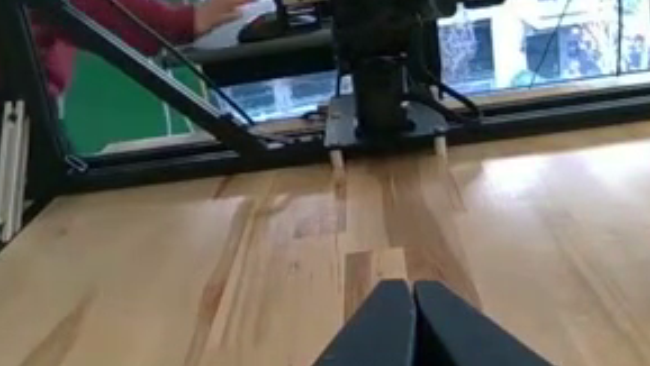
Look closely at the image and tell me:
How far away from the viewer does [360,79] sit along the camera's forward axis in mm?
743

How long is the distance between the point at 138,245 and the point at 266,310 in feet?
0.61

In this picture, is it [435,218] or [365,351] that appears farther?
[435,218]

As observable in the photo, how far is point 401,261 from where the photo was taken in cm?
53.3

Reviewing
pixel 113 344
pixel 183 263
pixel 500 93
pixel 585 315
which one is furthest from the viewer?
pixel 500 93

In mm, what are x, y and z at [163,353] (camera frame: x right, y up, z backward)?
(-101, -107, -463)

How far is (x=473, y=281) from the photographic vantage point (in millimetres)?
489

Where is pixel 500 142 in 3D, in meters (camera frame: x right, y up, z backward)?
(0.180, 0.042, -0.746)

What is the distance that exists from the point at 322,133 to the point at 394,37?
5.58 inches

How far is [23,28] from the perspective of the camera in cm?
72.4

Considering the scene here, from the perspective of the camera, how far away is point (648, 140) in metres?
0.69

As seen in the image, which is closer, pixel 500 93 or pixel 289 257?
pixel 289 257

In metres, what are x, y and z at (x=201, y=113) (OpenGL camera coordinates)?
(-0.125, 0.071, -0.752)

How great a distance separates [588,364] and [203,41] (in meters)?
0.92

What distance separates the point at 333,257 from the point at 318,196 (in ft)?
0.42

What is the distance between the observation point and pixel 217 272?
0.56m

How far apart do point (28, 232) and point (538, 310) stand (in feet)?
1.59

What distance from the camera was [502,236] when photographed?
54.4cm

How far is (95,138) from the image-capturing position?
98.9 cm

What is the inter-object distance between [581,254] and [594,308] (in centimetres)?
7.2

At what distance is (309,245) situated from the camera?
1.907 ft

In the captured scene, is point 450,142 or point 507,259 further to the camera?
point 450,142

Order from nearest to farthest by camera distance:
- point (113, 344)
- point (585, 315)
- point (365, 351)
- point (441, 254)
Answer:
point (365, 351) → point (585, 315) → point (113, 344) → point (441, 254)
